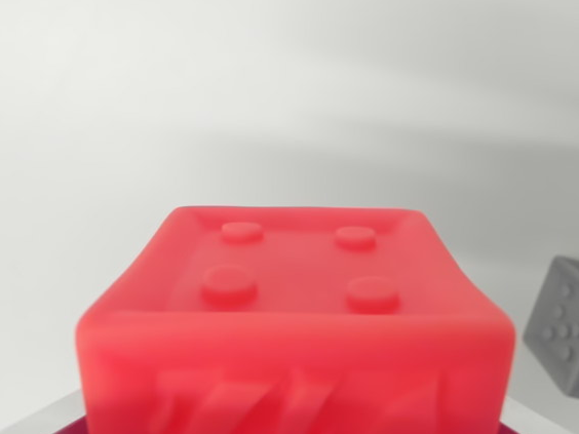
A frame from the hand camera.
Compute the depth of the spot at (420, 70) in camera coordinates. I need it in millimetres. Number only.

260

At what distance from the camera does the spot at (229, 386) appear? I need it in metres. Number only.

0.069

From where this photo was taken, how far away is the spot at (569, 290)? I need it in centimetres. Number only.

26.7

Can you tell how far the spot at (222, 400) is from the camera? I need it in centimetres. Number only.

6.9

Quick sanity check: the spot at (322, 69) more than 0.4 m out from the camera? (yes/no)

no

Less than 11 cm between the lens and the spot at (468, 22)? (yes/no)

no

